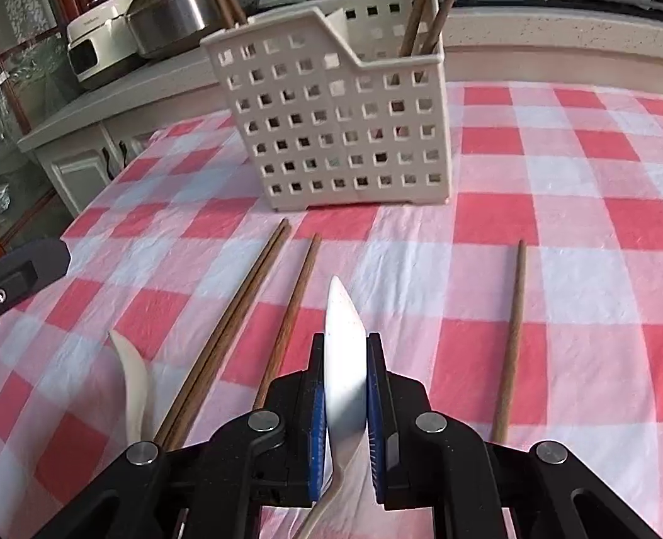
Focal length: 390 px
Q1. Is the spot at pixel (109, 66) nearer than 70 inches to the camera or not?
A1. Yes

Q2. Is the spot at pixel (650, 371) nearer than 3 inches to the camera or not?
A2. No

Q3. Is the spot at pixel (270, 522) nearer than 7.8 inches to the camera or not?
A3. Yes

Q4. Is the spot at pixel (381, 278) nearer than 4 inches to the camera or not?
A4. No

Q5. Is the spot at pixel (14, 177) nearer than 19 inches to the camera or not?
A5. No

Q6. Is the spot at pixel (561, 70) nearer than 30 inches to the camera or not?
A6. Yes

